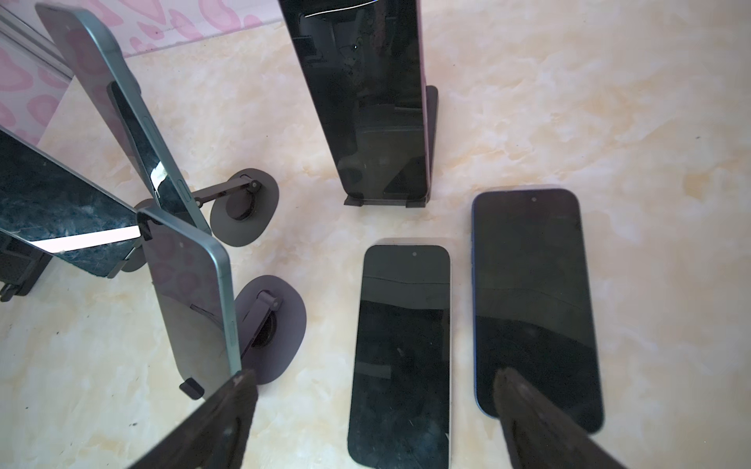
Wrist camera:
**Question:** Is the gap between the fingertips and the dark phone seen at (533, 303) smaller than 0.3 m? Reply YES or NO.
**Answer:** YES.

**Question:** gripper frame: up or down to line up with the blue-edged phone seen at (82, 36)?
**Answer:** Up.

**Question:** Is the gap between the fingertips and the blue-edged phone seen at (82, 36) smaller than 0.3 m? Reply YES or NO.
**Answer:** YES.

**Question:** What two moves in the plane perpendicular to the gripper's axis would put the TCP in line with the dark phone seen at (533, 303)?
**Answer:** 0.109 m to the right, 0.031 m down.

